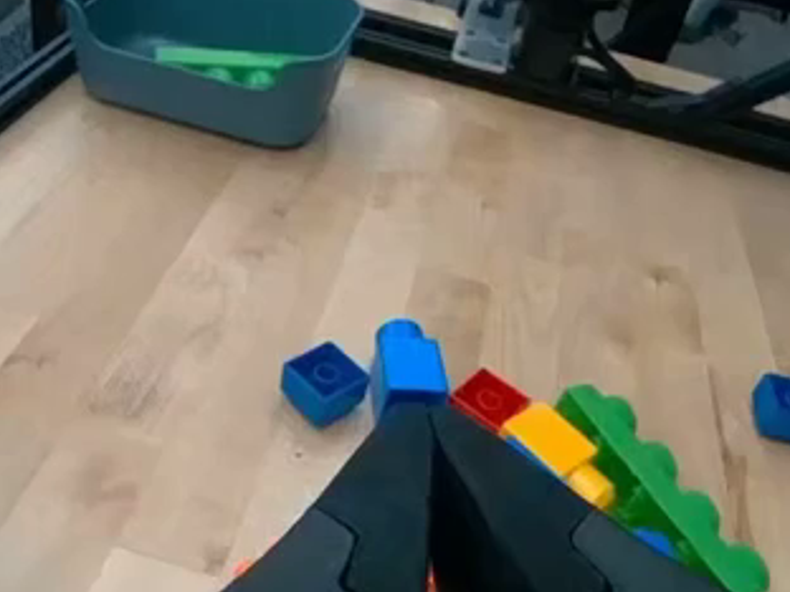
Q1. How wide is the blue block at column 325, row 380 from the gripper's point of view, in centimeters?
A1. ~3.7 cm.

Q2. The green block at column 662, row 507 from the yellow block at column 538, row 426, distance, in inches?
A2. ~2.6 in.

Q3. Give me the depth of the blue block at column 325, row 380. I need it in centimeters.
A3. ~39.8 cm.

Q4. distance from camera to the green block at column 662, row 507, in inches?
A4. ~14.4 in.

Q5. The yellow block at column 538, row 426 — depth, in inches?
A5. ~15.4 in.

